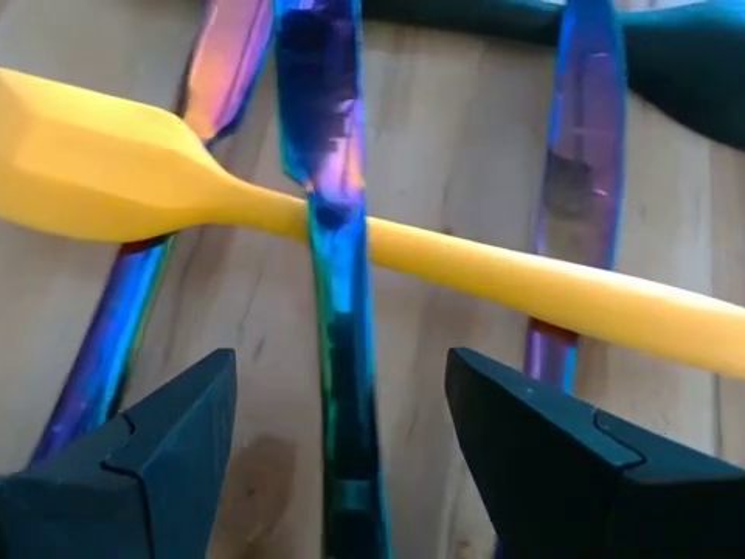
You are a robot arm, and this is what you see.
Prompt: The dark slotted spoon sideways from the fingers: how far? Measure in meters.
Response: Taken left-right from the claw, the dark slotted spoon is located 0.112 meters to the right.

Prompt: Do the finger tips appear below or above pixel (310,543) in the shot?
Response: The finger tips appear above pixel (310,543) in the shot.

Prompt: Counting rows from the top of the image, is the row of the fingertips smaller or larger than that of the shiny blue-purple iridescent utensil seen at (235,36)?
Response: The row number is larger for the fingertips.

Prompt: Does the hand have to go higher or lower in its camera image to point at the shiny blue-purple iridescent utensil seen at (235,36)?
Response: Judging by the wrist camera, the tool tip reaches alignment with the shiny blue-purple iridescent utensil seen at (235,36) by moving up.

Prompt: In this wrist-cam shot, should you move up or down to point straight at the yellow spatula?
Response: Pointing the TCP at the yellow spatula means moving it in the image up.

